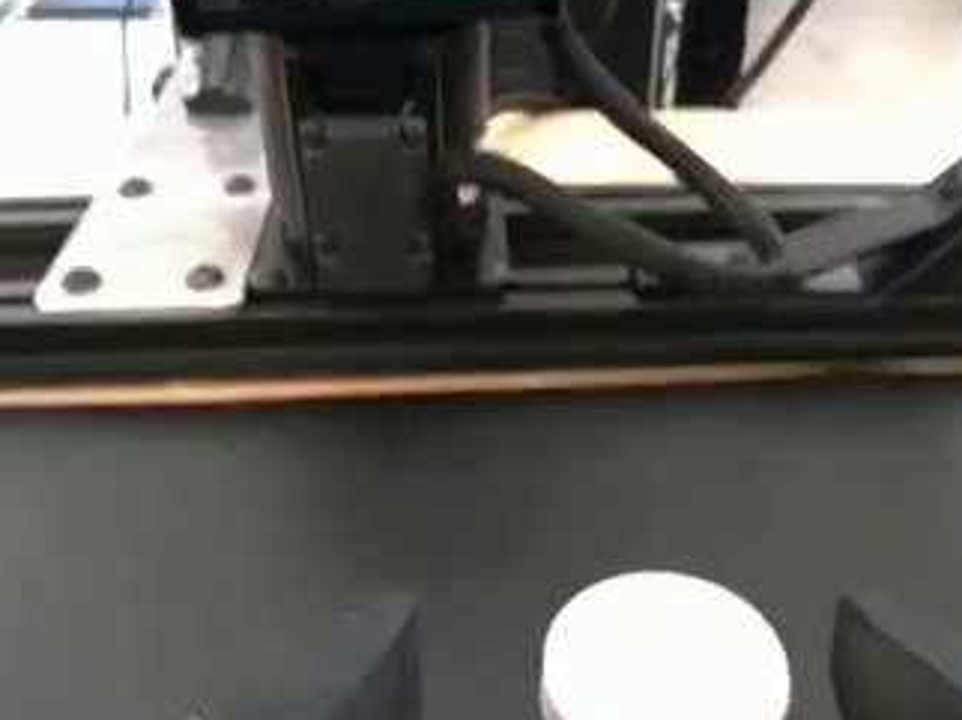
Q: Lateral shift needed to align the end effector with the pink medicine bottle, in millimeters?
A: 4 mm right
